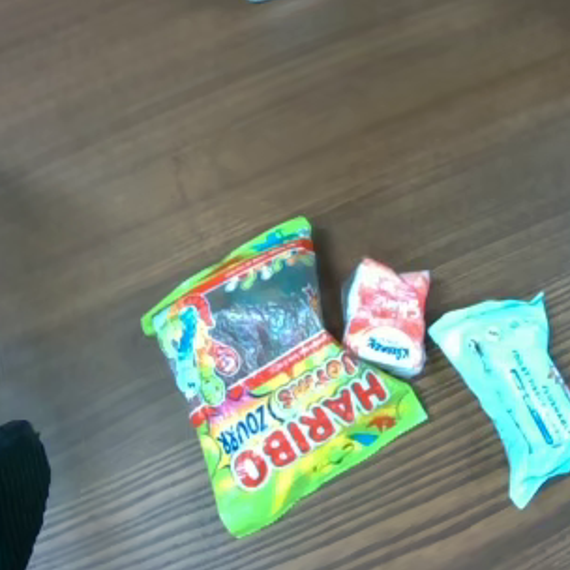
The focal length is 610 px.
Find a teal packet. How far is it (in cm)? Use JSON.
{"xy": [490, 336], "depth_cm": 40.1}
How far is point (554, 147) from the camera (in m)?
0.50
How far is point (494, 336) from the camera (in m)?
0.40
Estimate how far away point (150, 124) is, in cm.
51.8
